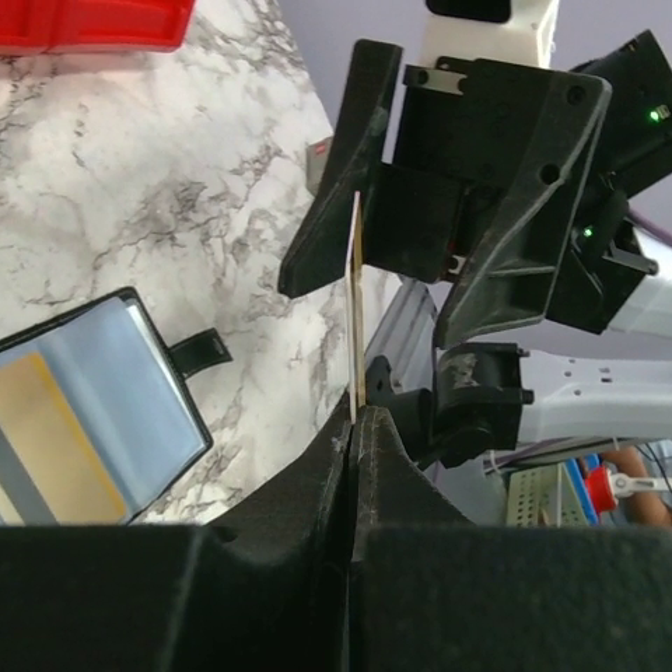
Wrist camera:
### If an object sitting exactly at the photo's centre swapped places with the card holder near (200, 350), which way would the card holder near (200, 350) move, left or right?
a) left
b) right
b

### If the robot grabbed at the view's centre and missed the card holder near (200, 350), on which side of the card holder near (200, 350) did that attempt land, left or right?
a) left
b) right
b

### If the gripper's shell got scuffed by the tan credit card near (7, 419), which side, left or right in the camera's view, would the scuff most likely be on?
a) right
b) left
b

